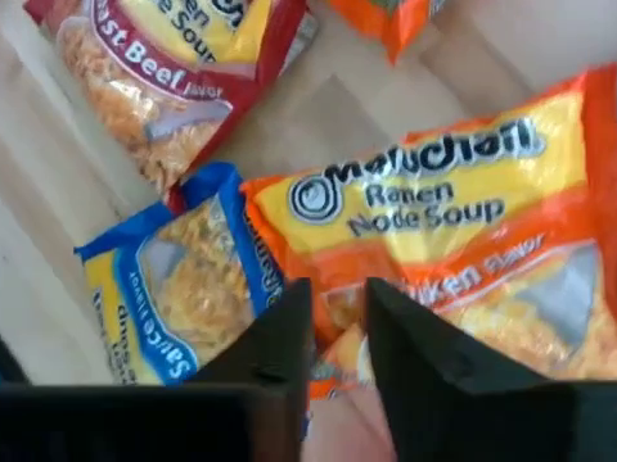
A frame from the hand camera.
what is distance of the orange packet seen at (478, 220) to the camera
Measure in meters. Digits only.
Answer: 0.15
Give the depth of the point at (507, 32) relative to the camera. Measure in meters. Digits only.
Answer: 0.17
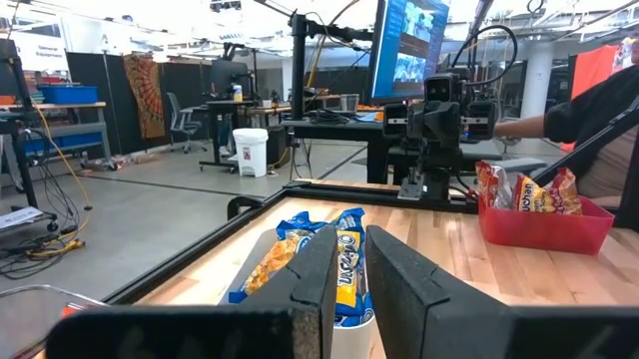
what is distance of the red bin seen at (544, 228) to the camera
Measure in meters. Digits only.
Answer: 0.52
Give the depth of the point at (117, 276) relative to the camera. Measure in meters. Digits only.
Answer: 2.05
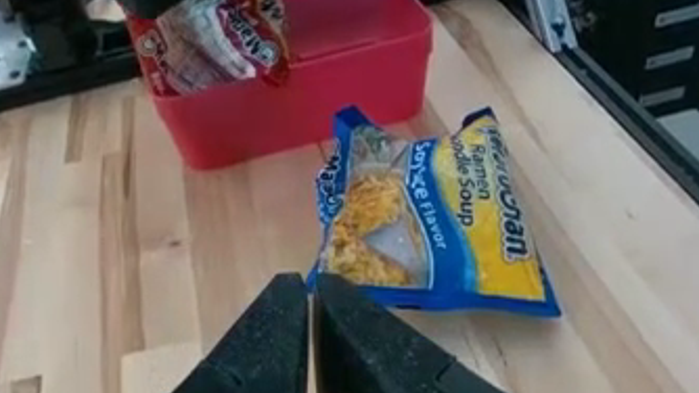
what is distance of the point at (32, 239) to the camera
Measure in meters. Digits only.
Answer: 0.42
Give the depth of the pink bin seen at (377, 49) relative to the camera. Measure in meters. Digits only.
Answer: 0.42
